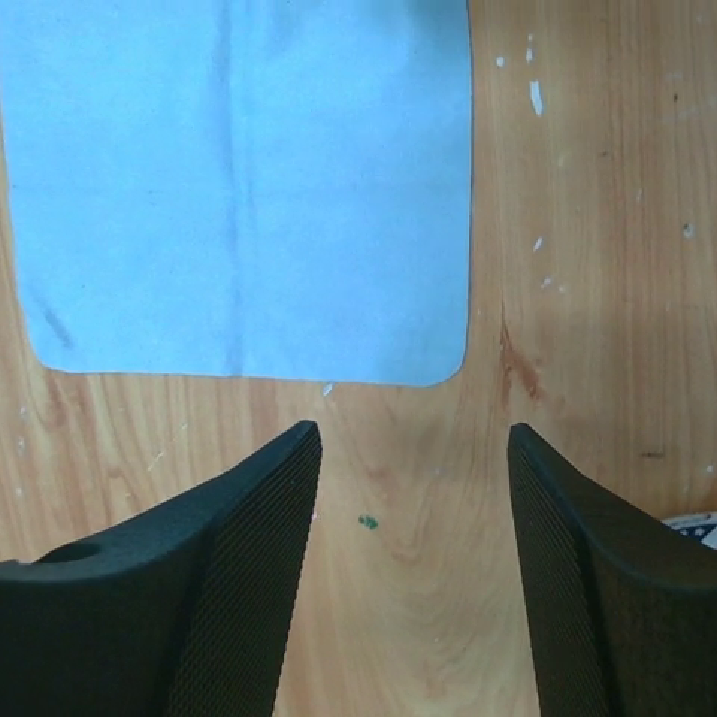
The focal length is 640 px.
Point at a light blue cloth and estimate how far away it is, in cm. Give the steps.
Position in the image: (238, 133)
Endpoints: (11, 192), (469, 192)
Size in pixels = 469 - 11 = 458 px
True size ~ 13.5 cm
Distance = focal length * true size / size in pixels = 640 * 13.5 / 458 = 18.9 cm
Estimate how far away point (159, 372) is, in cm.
19.5
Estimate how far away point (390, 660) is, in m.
0.210
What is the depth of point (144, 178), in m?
0.183
